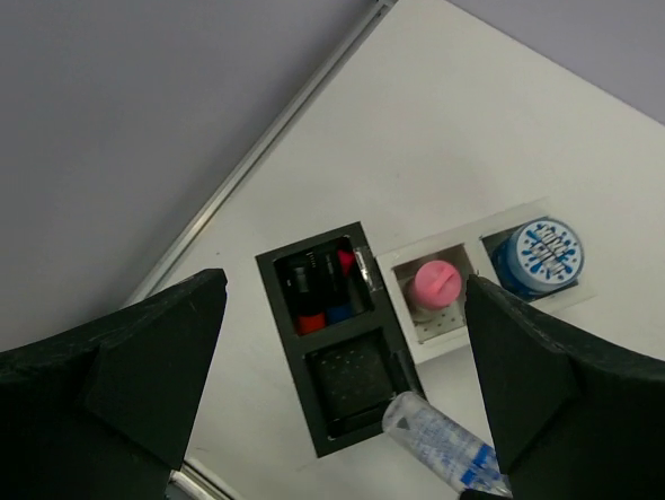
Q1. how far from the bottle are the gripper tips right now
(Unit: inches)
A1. 6.3 inches

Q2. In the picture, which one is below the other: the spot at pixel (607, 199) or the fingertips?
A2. the fingertips

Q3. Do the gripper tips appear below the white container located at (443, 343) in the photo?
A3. no

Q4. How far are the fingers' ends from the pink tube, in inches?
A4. 9.9 inches

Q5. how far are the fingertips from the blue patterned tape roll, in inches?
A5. 11.4 inches

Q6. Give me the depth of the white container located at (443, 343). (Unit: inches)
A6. 15.8 inches

